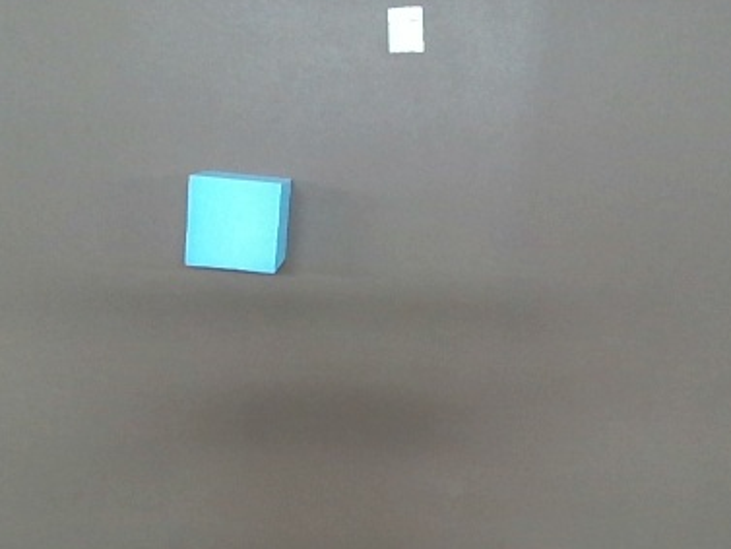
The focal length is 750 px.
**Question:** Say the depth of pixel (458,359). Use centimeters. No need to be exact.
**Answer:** 57 cm

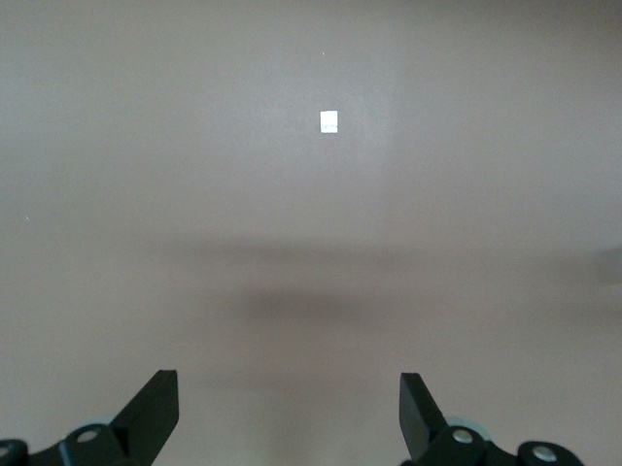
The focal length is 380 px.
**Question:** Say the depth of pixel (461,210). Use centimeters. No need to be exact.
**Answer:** 57 cm

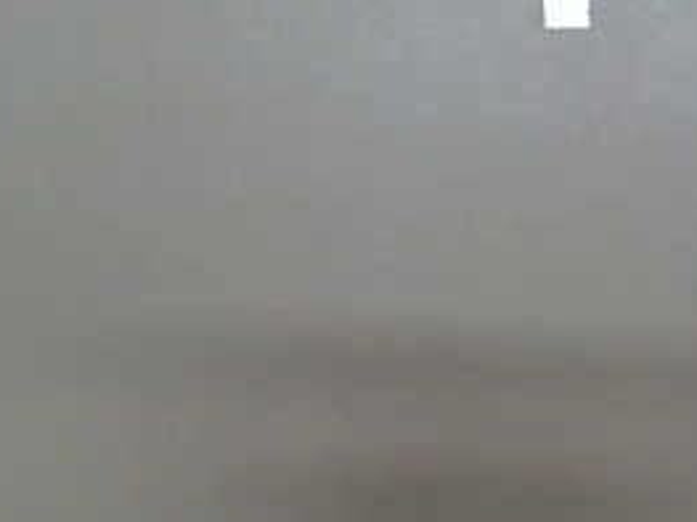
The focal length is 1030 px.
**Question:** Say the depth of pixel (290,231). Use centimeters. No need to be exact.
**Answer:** 59 cm

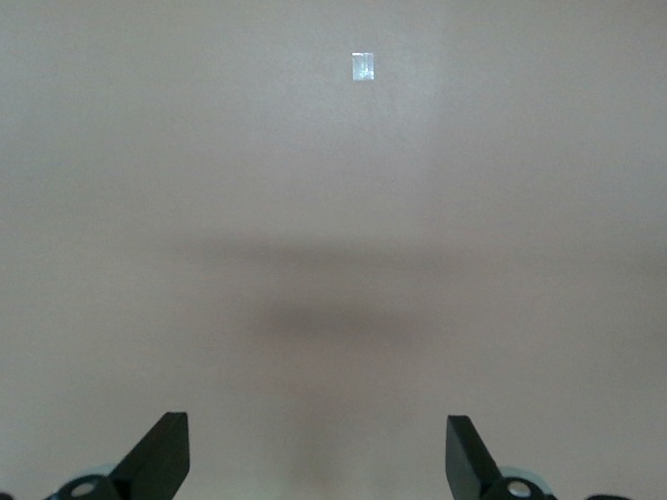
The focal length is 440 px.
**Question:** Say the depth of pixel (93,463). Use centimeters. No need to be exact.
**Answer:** 65 cm

